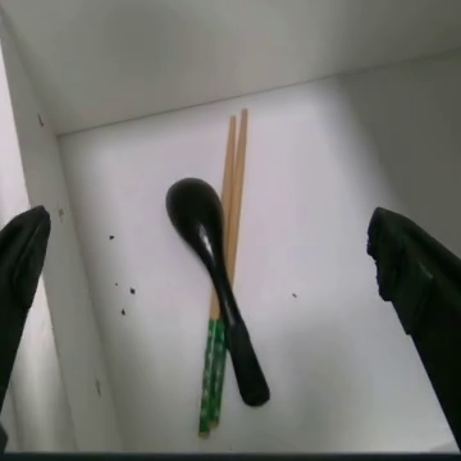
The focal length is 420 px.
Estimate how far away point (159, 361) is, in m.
0.273
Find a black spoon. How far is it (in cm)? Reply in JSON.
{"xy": [194, 204], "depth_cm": 29.2}
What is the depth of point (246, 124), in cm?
32.6
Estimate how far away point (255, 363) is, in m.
0.268
